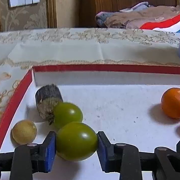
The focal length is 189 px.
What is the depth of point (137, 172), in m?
0.072
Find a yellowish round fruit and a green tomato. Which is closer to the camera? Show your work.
Yellowish round fruit: pixel (24, 131), depth ≈ 18.9 cm
Green tomato: pixel (75, 141), depth ≈ 13.4 cm
Compare the depths: 13.4 < 18.9
Closer to the camera: green tomato
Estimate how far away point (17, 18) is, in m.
0.883
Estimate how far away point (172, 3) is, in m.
2.019
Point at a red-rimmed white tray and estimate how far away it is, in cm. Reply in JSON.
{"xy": [102, 68], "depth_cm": 28.9}
